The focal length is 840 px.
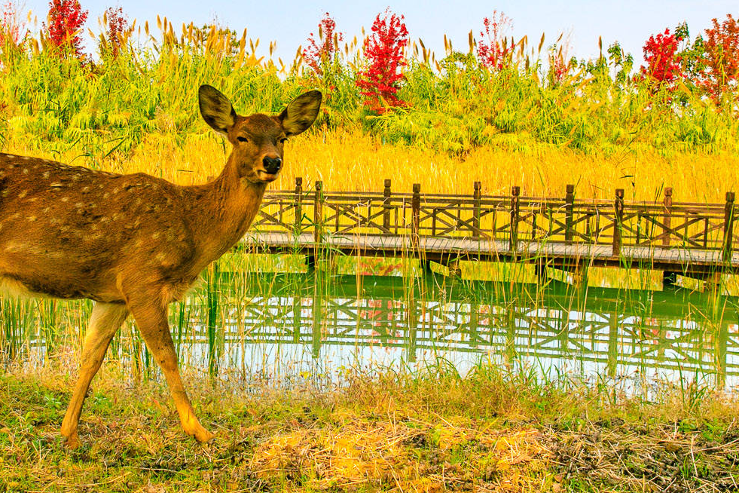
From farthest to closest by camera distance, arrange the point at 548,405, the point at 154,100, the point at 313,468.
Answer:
1. the point at 154,100
2. the point at 548,405
3. the point at 313,468

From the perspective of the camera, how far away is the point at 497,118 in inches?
969

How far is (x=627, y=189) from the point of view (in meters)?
19.7

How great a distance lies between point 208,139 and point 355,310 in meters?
7.45

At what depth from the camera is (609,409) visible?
5978mm

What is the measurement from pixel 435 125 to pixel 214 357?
18119mm

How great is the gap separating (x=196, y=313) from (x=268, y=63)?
1460 centimetres

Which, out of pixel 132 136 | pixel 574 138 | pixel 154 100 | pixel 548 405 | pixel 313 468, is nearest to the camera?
pixel 313 468

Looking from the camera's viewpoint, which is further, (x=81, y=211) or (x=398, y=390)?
(x=398, y=390)

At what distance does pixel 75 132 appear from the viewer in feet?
56.1

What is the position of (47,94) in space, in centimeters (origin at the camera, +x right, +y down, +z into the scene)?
(-748, -352, 1857)

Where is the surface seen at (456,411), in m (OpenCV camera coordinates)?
(0.54, 1.05, 5.50)

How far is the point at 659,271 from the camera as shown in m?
16.7

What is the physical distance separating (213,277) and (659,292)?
1022 centimetres

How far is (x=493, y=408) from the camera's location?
5611 millimetres

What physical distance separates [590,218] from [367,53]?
482 inches

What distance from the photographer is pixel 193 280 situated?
4.38 meters

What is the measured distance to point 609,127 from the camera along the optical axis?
81.2ft

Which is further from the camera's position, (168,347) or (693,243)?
(693,243)

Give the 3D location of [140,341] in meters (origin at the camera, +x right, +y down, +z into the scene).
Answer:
(-2.02, 0.84, 7.22)

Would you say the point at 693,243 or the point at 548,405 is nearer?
the point at 548,405

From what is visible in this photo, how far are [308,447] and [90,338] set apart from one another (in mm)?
1288

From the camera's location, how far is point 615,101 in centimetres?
2595
